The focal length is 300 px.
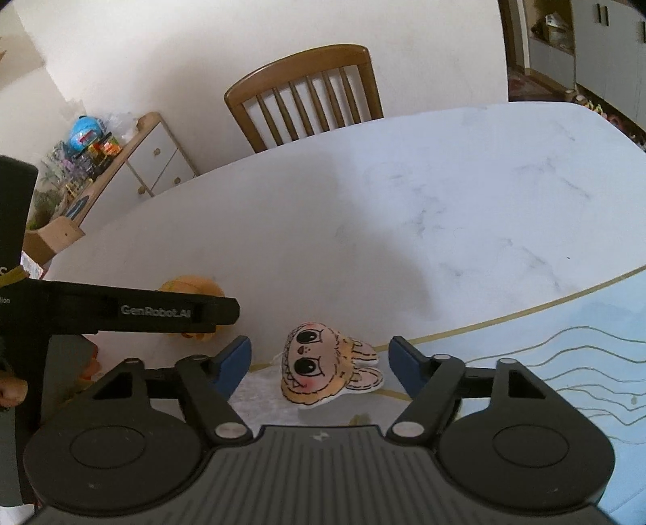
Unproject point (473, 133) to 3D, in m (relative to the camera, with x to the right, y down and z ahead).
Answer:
(0.170, -0.151, 0.279)

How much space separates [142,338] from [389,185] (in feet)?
0.914

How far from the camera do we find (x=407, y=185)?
0.851ft

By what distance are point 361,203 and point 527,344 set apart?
179 millimetres

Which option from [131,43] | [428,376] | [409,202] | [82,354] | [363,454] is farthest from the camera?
[131,43]

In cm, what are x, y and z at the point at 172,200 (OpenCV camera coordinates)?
(-22.0, -10.3, 40.6)

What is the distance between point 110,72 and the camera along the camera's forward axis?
716 mm

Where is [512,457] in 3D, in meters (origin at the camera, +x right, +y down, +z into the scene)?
(0.037, 0.036, 0.041)

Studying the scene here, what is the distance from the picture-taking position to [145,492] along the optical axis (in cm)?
3.4

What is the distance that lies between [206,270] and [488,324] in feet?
0.804

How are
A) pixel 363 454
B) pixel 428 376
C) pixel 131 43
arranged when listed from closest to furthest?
pixel 363 454, pixel 428 376, pixel 131 43

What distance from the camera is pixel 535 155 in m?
0.231

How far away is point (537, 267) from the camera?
170 mm

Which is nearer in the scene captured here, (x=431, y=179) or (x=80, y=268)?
(x=431, y=179)

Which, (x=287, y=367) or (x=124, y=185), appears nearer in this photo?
(x=287, y=367)

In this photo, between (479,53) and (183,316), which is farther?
(479,53)

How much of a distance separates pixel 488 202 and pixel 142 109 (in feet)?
3.803

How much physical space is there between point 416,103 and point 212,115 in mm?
730

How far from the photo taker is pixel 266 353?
203 mm

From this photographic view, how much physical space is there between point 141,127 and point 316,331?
1084 mm

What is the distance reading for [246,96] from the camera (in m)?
0.777

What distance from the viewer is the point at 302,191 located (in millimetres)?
302

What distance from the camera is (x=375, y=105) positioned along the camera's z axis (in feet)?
2.607
